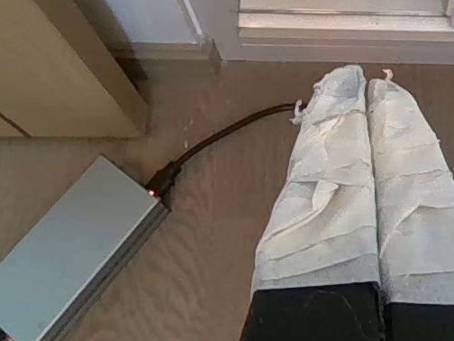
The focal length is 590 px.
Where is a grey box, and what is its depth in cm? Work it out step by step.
Location: (75, 250)
Edges: (3, 332), (135, 181)
Span in pixels = √((135 − 3)² + (332 − 181)²) = 201 px
Physical span ≈ 21.4 cm
Depth = focal length × physical span / span in pixels = 590 × 21.4 / 201 = 62.8 cm
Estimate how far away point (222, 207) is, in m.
0.736
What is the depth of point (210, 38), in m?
0.768
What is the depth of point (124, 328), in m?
0.678
